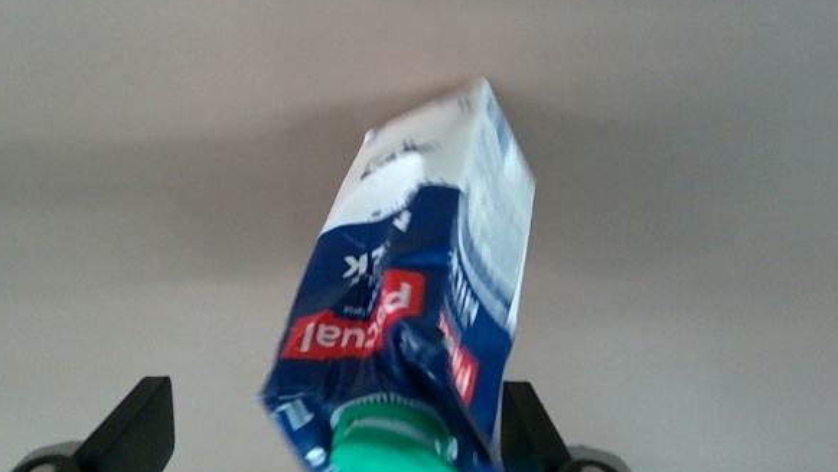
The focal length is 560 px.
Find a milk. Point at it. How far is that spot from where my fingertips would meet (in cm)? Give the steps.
Where the fingertips would meet: at (343, 394), depth: about 16.4 cm
Milk: at (420, 260), depth: about 17.8 cm
Forward = object depth - fingertip depth = 17.8 - 16.4 = 1.4 cm
Right of the fingertips: about 2.4 cm
Down from the fingertips: about -3.8 cm
Distance = sqrt(forward^2 + right^2 + down^2) = sqrt(1.4^2 + 2.4^2 + (-3.8)^2) = 4.7 cm
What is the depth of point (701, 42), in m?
0.286
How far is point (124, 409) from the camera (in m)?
0.129
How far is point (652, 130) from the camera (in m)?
0.311
